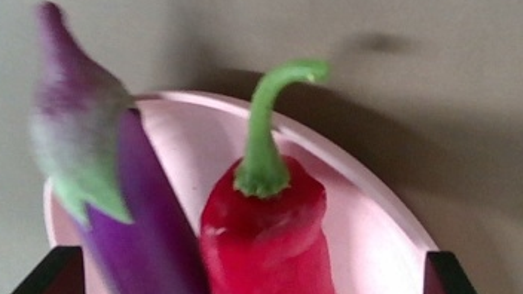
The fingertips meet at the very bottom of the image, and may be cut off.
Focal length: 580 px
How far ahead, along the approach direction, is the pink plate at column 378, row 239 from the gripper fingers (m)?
0.041
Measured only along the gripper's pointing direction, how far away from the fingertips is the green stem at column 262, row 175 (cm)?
1.1
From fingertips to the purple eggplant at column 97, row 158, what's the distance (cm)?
6.1
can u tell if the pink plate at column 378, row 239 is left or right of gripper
right
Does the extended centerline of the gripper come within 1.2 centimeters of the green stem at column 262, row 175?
Nope
